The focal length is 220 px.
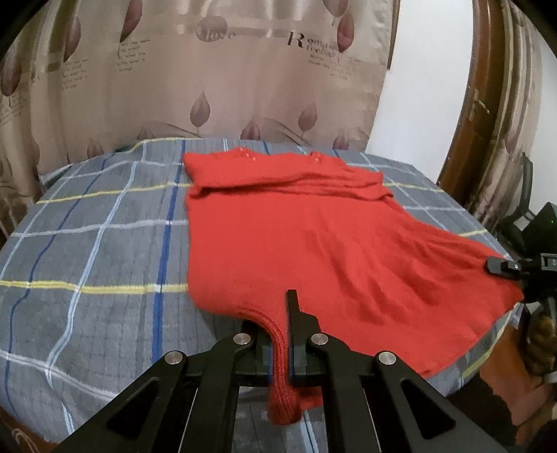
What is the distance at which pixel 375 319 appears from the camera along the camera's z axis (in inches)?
6.48

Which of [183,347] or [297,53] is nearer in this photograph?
[183,347]

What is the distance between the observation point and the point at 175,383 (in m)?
0.051

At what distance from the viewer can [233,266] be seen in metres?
0.219

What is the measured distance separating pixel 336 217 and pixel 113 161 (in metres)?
0.506

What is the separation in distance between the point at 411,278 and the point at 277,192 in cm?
24.4

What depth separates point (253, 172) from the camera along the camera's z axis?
37.1 centimetres

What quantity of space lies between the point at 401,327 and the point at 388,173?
1.774 feet

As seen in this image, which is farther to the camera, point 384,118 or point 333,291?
point 384,118

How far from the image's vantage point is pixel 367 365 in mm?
64

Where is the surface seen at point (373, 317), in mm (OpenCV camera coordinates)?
(83, 78, 166)

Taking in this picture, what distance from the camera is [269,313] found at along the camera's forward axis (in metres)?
0.089

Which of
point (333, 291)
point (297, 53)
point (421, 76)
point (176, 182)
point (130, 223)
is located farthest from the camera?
point (421, 76)

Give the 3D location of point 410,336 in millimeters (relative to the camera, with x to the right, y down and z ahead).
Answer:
(116, 95, 150)

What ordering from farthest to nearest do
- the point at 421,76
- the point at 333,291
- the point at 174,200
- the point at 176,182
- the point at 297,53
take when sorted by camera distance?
the point at 421,76 > the point at 297,53 > the point at 176,182 > the point at 174,200 > the point at 333,291

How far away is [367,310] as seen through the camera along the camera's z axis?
17.3 cm

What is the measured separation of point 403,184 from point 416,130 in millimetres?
327

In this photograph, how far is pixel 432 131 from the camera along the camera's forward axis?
676 millimetres

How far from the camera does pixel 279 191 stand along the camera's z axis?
0.366 meters

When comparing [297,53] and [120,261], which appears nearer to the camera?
[120,261]

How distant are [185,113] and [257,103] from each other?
0.611 feet

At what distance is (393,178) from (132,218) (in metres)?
0.625

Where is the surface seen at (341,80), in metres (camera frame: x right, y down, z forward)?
(0.173, -0.407, 0.493)
